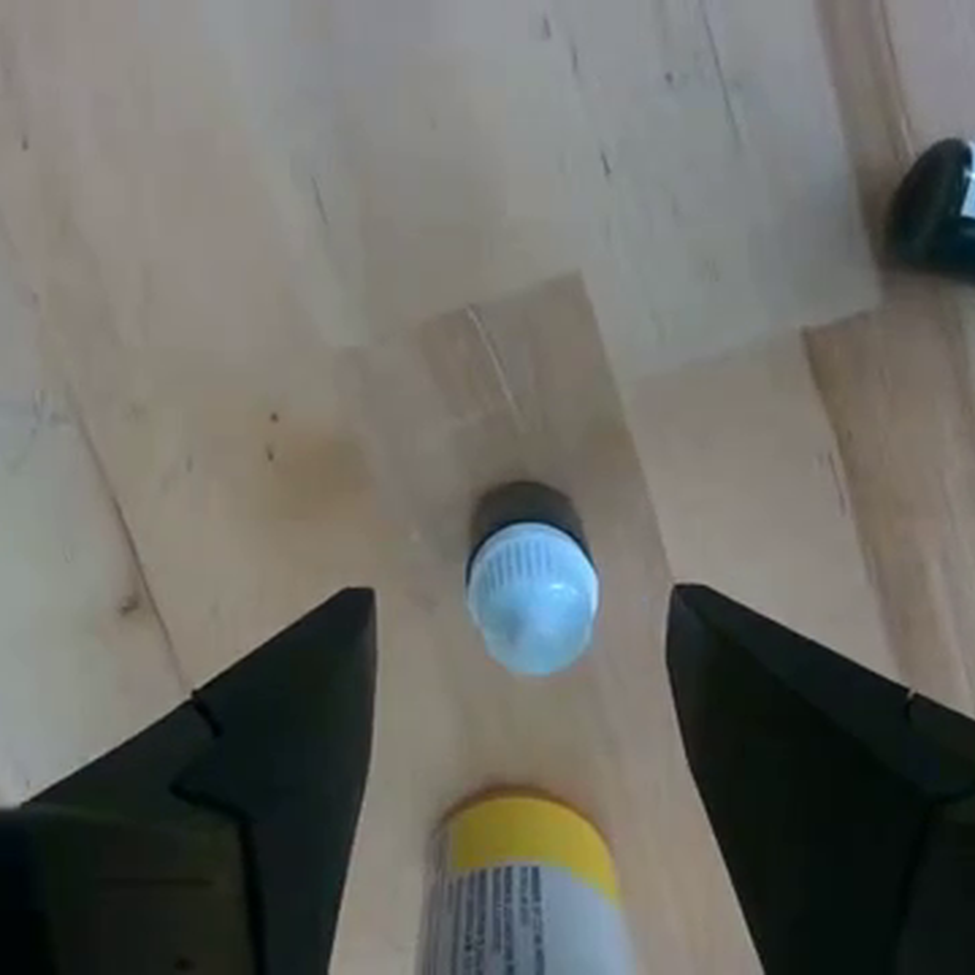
Find the true width of the white cap at (532, 572).

17 mm

Depth to the white cap at (532, 572), please.

115 mm

